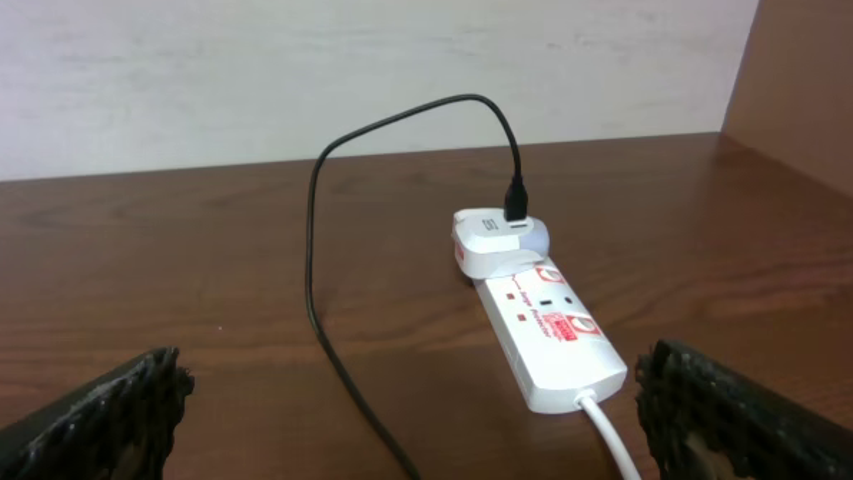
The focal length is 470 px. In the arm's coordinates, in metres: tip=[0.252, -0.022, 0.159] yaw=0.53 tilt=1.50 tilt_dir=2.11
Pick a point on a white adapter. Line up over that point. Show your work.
White adapter: pixel (493, 237)
Spot straight below the gripper: below the picture
Error right in the picture: about 0.062 m
Error up in the picture: about 0.232 m
Picture right, in the arm's axes = (cos(yaw), sin(yaw)) = (cos(0.53), sin(0.53)) = (0.863, 0.506)
Picture up, in the arm's axes = (-sin(yaw), cos(yaw)) = (-0.506, 0.863)
Move = error right * picture right + error up * picture up = 0.062 * (0.863, 0.506) + 0.232 * (-0.506, 0.863) = (-0.064, 0.232) m
New position = tip + move = (0.252, -0.022) + (-0.064, 0.232) = (0.188, 0.210) m
Length of the move = sqrt((-0.064)^2 + 0.232^2) = 0.241 m
Lined up to begin with (within 0.02 m)? 0.241 >= 0.02, so no
